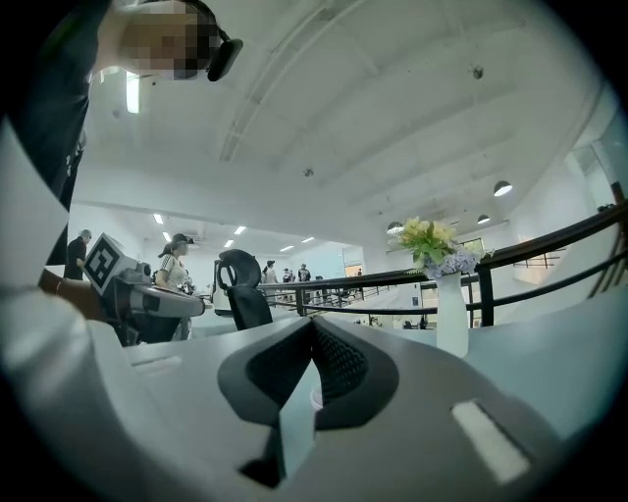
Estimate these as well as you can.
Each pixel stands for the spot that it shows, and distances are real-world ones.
The distance of point column 290, row 158 from point column 210, row 157 is about 165 centimetres.
Of point column 332, row 175 and point column 355, row 142, the camera is farther from point column 332, row 175.
A string stretched from point column 229, row 217 to point column 246, row 182 would measure 83 centimetres.
Point column 229, row 217 is at a depth of 251 centimetres.
In camera coordinates, point column 210, row 157 has a depth of 229 centimetres.
The camera is separated from point column 373, row 133 by 242 centimetres.
The camera is separated from point column 246, row 182 by 277 centimetres.
